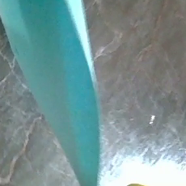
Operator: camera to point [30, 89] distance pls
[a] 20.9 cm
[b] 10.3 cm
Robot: [b]
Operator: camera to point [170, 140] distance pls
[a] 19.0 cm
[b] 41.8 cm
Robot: [a]
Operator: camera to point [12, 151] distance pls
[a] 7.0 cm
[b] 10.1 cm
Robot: [b]
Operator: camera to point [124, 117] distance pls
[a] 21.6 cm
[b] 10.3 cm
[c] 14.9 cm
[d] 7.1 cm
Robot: [c]
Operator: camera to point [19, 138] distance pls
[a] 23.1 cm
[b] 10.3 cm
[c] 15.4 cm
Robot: [b]
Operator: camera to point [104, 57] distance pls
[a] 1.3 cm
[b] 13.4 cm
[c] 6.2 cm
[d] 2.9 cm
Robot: [b]
